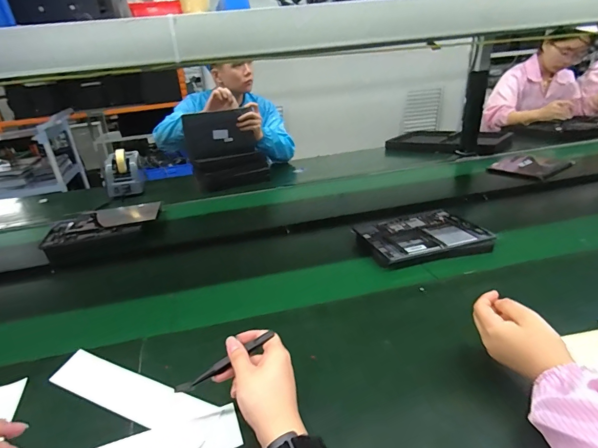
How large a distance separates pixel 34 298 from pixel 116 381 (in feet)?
1.33

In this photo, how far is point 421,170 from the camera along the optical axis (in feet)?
4.23

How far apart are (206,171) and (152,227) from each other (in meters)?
0.35

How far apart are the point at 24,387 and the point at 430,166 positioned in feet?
4.25

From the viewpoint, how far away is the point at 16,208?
47.66 inches

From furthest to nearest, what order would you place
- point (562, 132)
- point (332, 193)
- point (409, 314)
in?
point (562, 132) → point (332, 193) → point (409, 314)

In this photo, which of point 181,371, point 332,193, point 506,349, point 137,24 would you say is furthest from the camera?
point 332,193

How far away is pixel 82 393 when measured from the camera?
47.1 centimetres

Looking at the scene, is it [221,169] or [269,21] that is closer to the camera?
[269,21]

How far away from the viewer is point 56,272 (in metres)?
0.77

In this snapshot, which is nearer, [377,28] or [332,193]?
[377,28]

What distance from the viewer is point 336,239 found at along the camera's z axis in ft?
2.86

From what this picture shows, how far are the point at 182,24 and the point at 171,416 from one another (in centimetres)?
48.8

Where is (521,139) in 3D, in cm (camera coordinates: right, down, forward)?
(93.3, -35.9, 160.4)

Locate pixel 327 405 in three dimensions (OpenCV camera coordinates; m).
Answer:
(0.034, 0.235, 0.464)

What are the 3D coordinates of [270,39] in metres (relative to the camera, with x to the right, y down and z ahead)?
(-0.037, -0.230, 0.440)

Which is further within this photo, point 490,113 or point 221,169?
point 490,113

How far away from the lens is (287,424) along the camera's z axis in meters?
0.36

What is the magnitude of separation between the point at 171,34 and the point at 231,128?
82.4 centimetres

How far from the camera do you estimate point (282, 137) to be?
1466mm

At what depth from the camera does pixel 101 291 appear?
2.513ft

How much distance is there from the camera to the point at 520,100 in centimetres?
178.8

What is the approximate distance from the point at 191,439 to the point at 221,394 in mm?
64
